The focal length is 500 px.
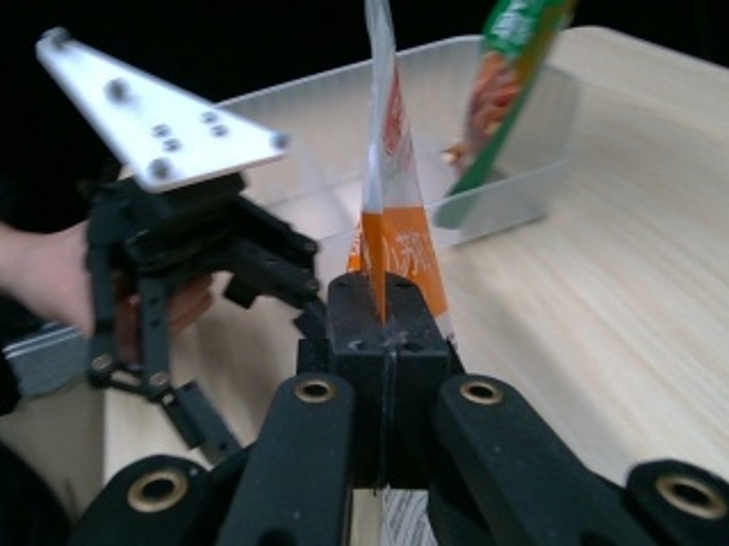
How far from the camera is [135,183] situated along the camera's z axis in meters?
0.199

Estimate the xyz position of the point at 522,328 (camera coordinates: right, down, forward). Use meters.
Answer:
(0.091, 0.033, 0.298)

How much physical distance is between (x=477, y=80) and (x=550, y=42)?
11.6 cm

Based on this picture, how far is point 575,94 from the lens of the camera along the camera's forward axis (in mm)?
331

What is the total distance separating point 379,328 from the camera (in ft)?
0.276

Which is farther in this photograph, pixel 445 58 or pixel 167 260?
pixel 445 58

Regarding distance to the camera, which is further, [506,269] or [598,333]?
[506,269]

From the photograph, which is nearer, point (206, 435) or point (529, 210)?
point (206, 435)

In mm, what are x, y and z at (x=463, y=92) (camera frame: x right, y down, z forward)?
(83, -153, 427)

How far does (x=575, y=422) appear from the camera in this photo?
0.253m

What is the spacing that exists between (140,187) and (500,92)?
0.230 metres

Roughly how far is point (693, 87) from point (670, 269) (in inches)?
10.72

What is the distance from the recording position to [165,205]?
19.7 cm

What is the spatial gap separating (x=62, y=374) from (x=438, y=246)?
1140 millimetres

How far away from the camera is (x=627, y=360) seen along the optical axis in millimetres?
276

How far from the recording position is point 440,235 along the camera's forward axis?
0.340 metres

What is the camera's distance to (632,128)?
1.480ft
